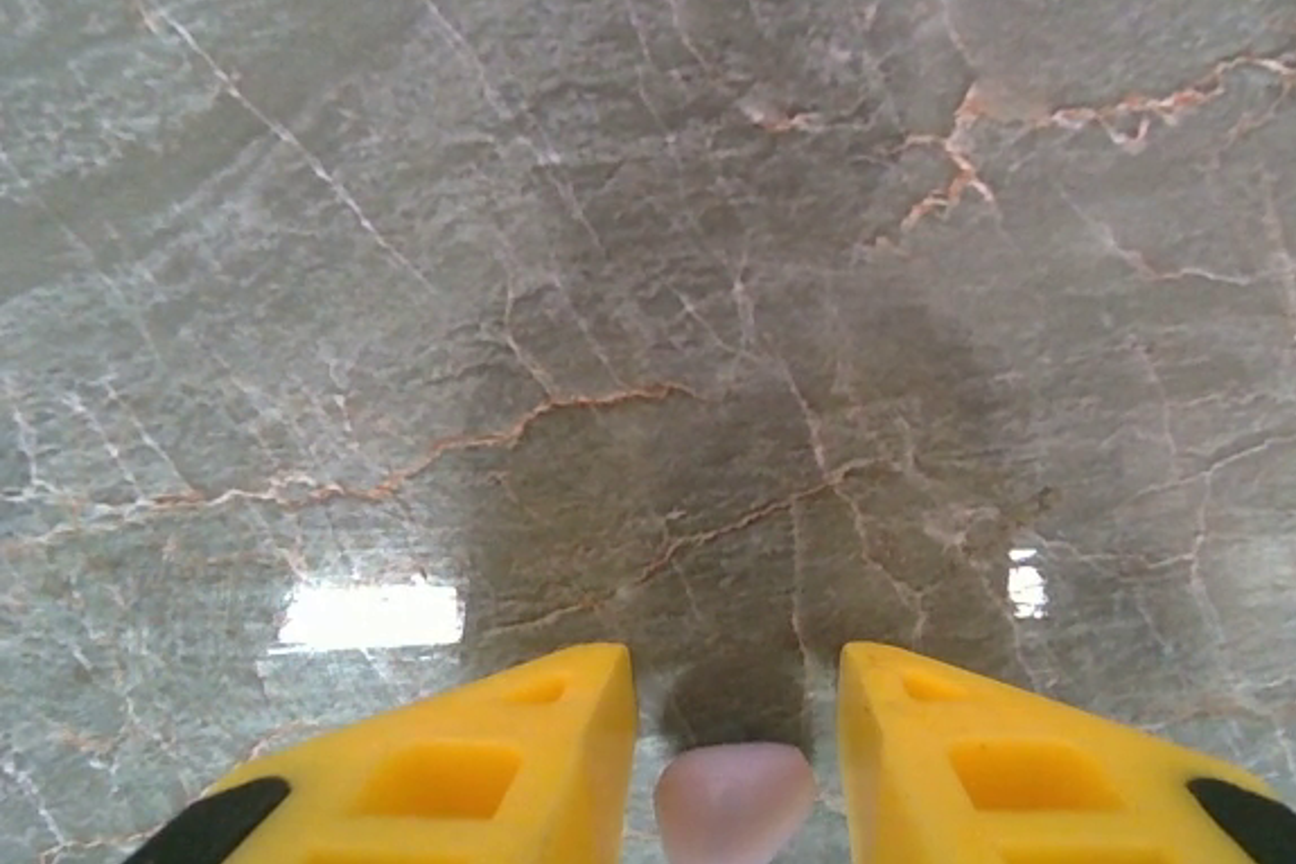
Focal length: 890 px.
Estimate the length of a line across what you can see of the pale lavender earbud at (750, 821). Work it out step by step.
True size ≈ 1.6 cm
Opposite edges: (658, 821), (804, 821)
Apparent size = 804 - 658 = 146 px
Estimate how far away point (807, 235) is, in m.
0.079
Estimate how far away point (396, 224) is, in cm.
7.9
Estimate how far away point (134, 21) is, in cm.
7.4
